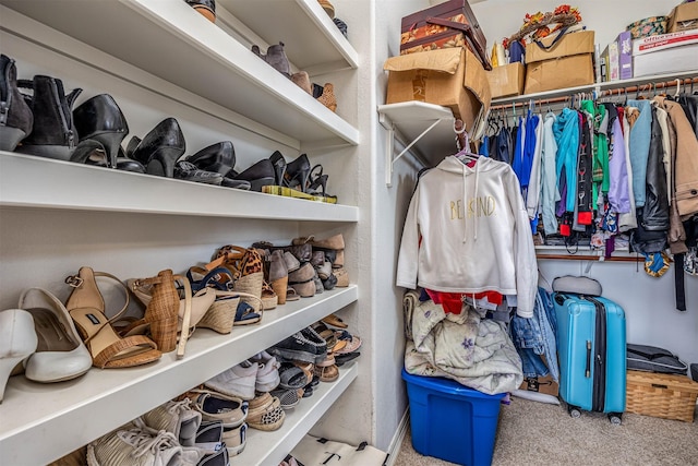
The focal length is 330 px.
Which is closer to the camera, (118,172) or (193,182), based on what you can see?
(118,172)

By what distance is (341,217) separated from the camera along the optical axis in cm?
118

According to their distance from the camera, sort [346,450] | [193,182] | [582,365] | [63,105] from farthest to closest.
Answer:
[582,365], [346,450], [193,182], [63,105]

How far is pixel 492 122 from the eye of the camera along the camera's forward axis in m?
2.31

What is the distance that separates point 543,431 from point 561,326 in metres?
0.59

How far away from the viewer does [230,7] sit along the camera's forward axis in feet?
3.37

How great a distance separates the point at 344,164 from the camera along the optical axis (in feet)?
4.40

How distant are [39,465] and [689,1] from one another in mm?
3133

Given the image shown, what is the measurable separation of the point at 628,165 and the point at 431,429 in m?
1.71

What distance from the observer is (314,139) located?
136cm

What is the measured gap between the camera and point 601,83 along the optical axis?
1911 mm

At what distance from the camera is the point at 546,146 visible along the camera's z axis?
6.24 ft

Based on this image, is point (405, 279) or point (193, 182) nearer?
point (193, 182)

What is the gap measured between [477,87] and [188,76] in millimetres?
1071

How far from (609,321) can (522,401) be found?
0.68m

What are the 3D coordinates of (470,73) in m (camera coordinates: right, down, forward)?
(0.47, -0.61, 1.26)

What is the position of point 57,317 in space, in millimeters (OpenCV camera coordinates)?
(-528, 152, 594)

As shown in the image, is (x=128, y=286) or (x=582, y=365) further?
(x=582, y=365)

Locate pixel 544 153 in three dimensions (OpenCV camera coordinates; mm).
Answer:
(1138, -463, 1909)

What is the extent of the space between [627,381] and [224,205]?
2337 millimetres

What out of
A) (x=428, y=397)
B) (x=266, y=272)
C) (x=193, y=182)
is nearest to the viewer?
(x=193, y=182)

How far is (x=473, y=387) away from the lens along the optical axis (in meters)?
1.40

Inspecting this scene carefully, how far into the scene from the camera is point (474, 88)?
1.30m
